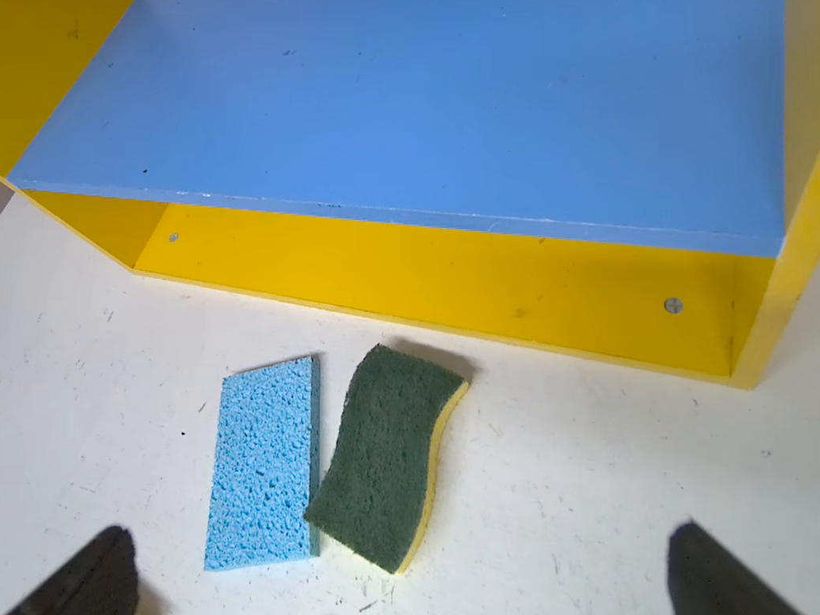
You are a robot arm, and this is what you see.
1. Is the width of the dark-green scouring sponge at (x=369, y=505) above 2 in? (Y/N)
Y
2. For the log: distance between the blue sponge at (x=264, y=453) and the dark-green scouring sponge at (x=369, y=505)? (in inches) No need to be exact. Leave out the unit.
4
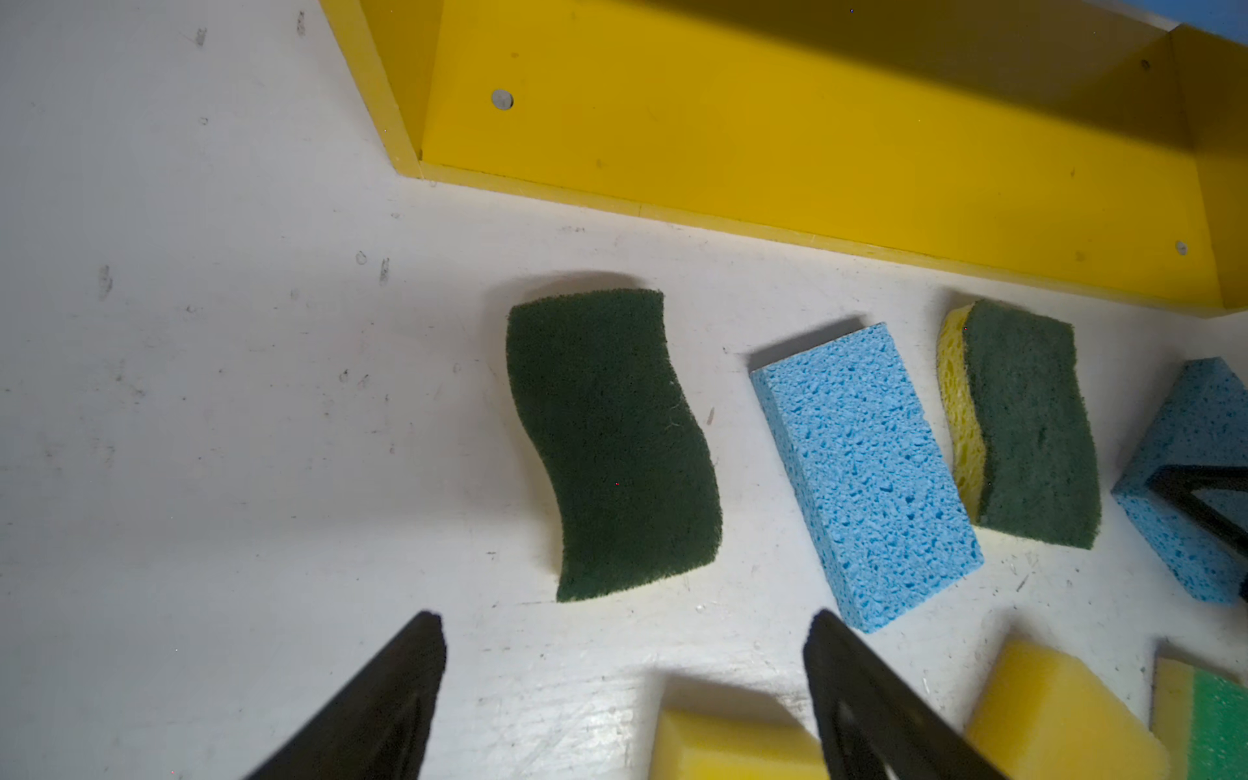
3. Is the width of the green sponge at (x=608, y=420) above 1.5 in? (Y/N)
Y
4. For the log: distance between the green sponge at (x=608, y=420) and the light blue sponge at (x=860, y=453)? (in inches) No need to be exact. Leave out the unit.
5
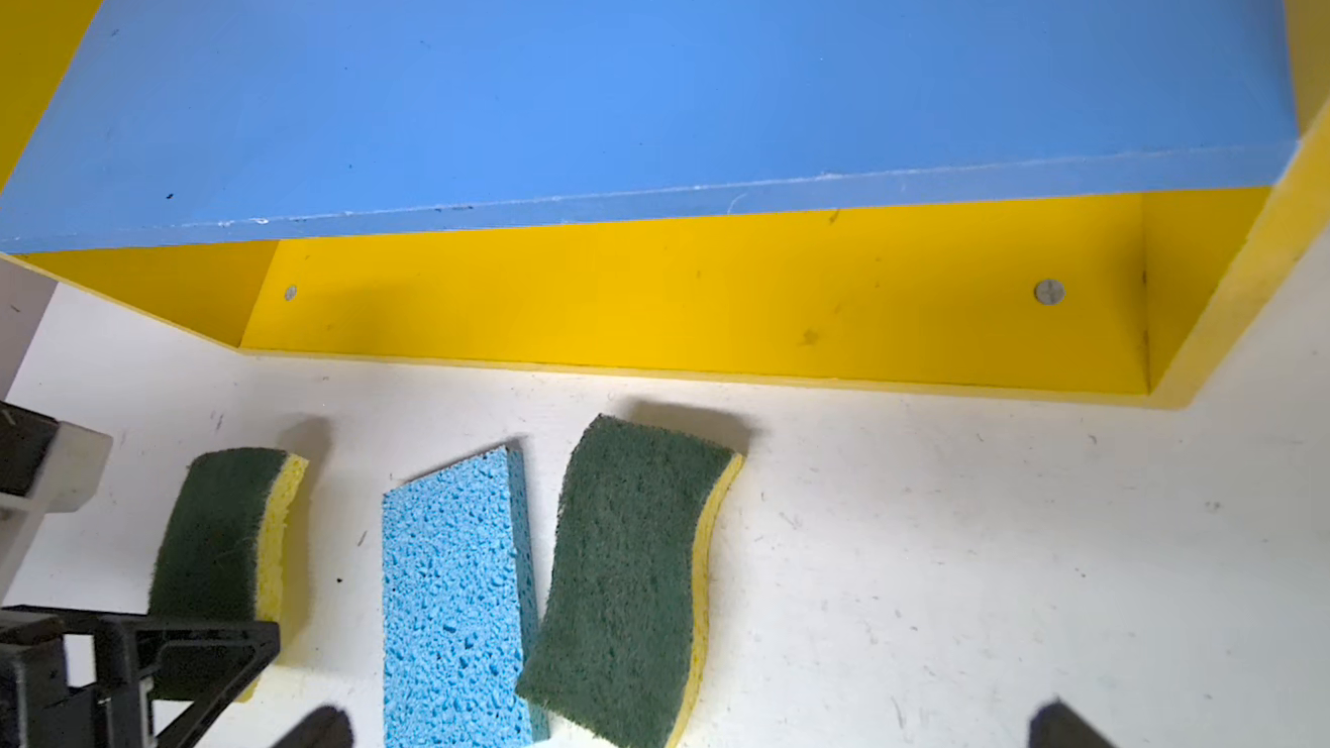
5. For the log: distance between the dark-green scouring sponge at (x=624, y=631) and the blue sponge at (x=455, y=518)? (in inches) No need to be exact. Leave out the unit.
4
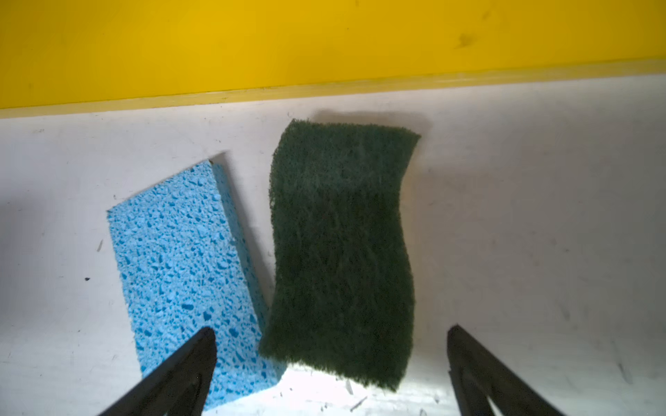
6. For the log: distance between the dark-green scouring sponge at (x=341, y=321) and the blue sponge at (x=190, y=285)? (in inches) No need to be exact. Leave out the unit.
3
